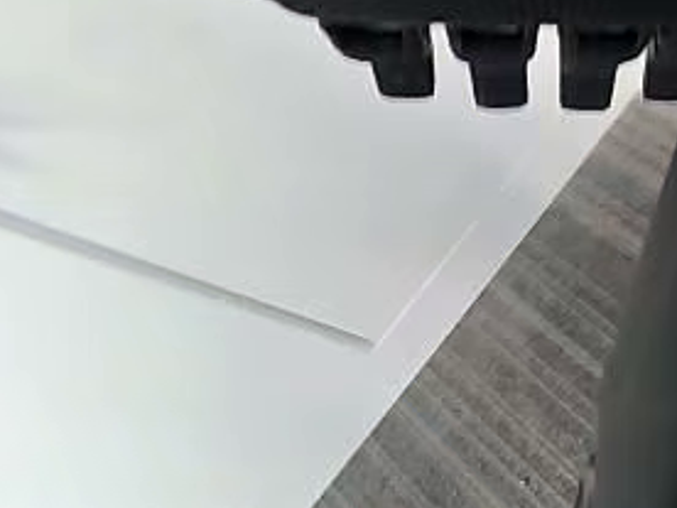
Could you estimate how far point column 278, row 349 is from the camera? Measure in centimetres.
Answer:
60.4 centimetres.
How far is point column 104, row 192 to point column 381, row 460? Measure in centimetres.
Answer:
41.7 centimetres.
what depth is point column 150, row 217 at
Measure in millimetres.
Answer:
464 millimetres.
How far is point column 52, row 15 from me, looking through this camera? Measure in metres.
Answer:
0.369 metres.
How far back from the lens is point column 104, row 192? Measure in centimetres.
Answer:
43.9 centimetres.
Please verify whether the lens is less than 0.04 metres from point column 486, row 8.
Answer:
No.
